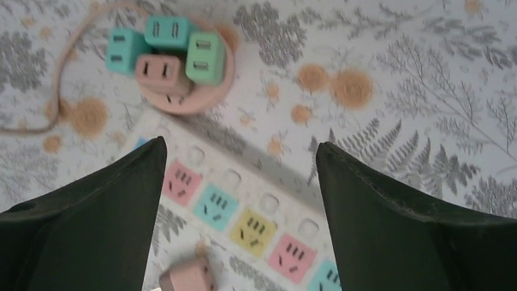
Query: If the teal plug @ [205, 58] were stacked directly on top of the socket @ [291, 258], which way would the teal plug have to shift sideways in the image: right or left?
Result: Right
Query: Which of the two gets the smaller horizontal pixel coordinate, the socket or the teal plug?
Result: The teal plug
